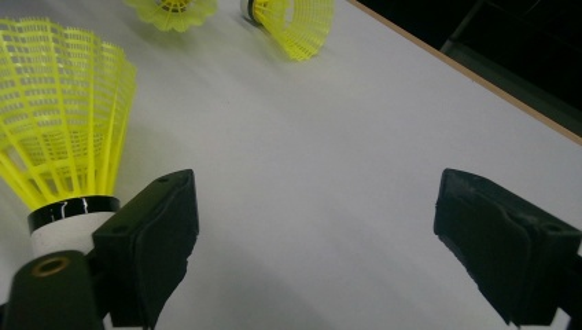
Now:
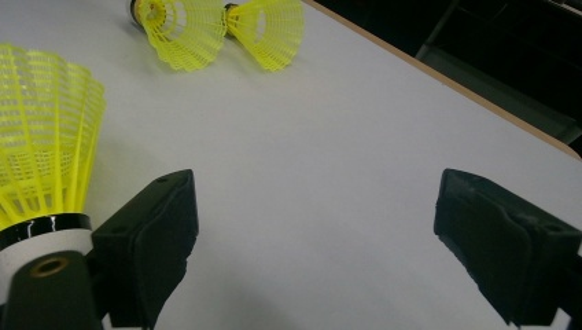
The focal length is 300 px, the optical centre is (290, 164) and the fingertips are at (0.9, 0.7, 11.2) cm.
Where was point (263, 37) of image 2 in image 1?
[290, 25]
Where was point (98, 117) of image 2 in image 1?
[129, 99]
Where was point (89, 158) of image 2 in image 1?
[120, 141]
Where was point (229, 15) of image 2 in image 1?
[257, 2]
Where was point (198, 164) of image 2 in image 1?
[223, 153]
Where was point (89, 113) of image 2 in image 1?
[122, 95]
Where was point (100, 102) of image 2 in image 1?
[132, 84]
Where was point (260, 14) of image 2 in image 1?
[288, 1]
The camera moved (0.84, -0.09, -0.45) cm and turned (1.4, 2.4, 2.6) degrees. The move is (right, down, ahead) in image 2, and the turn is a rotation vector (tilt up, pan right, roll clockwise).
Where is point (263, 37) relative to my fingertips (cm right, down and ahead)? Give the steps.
Same point in image 1: (290, 25)
Lens distortion: small
Without the rotation = (290, 25) rotated by (-1.4, -2.4, -2.6) degrees = (271, 34)
Shift in x = 271 - 263 = 8 px, too small to triangulate
Depth ≈ 26.8 cm
Right of the camera ≈ -2.4 cm
Down from the camera ≈ -11.5 cm
Offset = (right, down, depth) - fingertips = (-2.4, -11.5, 26.8) - (0.9, 0.7, 11.2) = (-3.3, -12.2, 15.6) cm
Is that point where the fingertips would close? no
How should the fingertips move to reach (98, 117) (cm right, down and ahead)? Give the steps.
Same point in image 1: (129, 99)
Lens distortion: small
Without the rotation = (129, 99) rotated by (-1.4, -2.4, -2.6) degrees = (111, 113)
Shift in x = 111 - 98 = 13 px
Pixels from centre = 111 - 290 = -179 px
Depth = (focal length · move right - pixels from centre · move ahead) / shift = (300 · 0.84 - (-179) · (-0.45)) / 13 = (252 - 80.55) / 13 = 171.45 / 13 = 13.2 cm
Right of the camera ≈ -8.6 cm
Down from the camera ≈ -2.1 cm
Offset = (right, down, depth) - fingertips = (-8.6, -2.1, 13.2) - (0.9, 0.7, 11.2) = (-9.5, -2.8, 2.0) cm
Is that point where the fingertips would close? no
